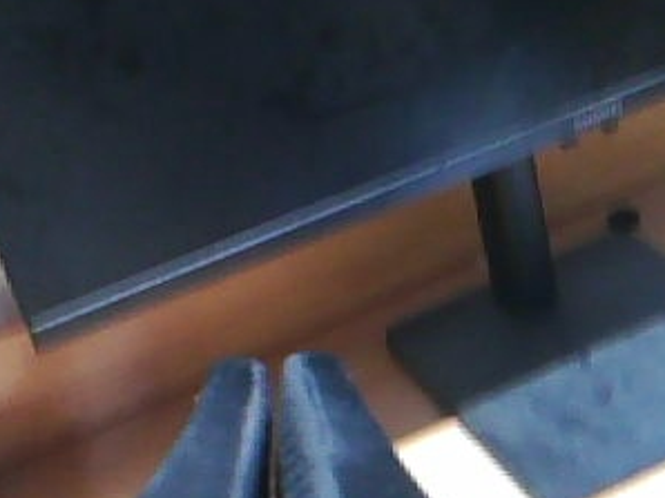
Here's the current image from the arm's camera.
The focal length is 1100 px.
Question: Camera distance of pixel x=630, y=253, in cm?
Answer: 68 cm.

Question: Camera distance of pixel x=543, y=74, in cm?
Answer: 48 cm.

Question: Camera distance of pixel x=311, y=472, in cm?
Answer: 9 cm.

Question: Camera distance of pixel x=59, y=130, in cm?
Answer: 41 cm.

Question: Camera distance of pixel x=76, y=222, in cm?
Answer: 42 cm.

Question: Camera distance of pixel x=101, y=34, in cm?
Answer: 40 cm.

